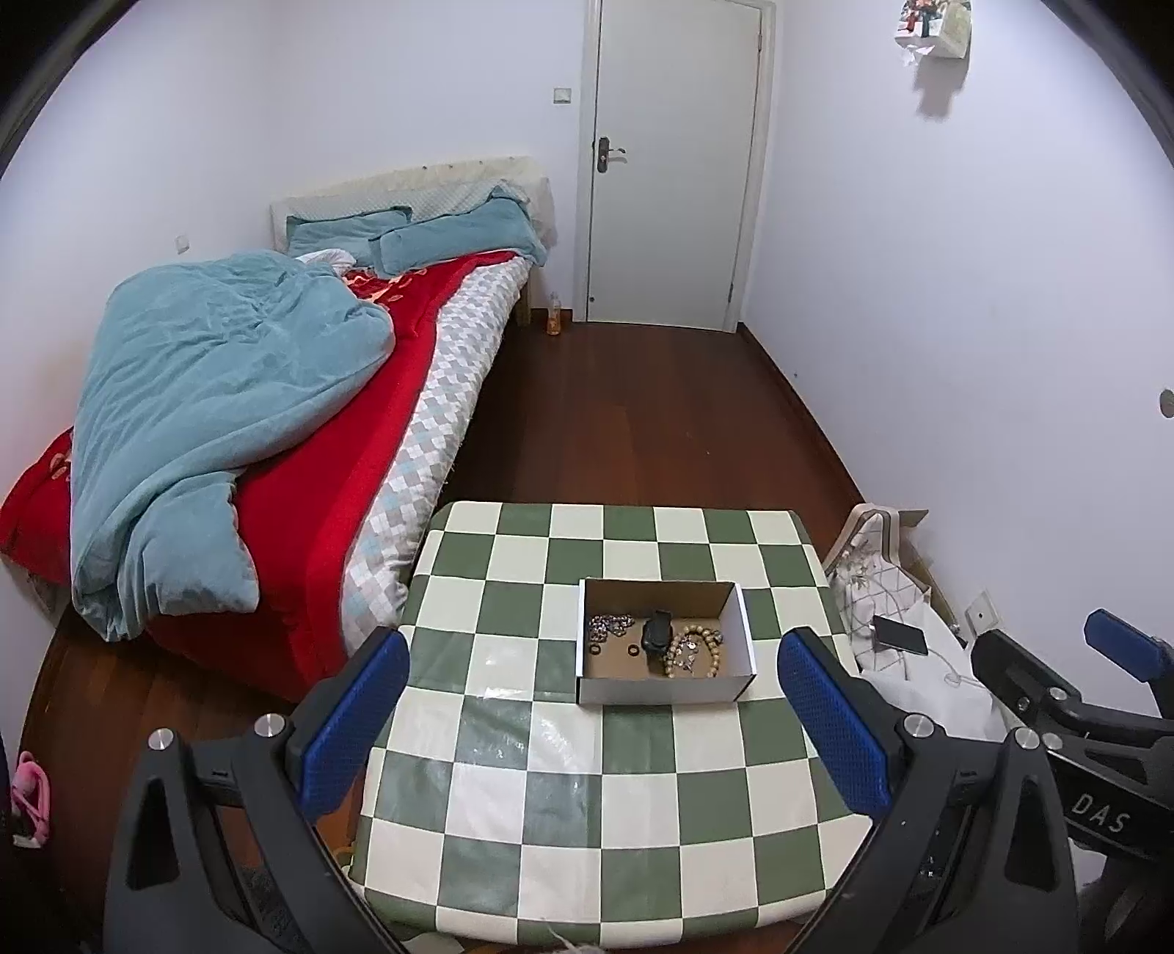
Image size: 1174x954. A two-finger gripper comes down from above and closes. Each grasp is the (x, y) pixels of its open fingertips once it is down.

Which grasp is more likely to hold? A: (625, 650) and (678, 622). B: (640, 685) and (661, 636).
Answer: A

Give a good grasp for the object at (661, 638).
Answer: [[631, 638], [673, 644]]

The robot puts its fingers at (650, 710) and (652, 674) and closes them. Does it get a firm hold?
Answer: Yes

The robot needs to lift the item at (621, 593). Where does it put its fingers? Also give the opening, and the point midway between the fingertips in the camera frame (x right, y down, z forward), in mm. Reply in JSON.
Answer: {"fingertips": [[659, 669], [659, 714]], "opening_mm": 51, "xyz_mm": [68, 194, 419]}

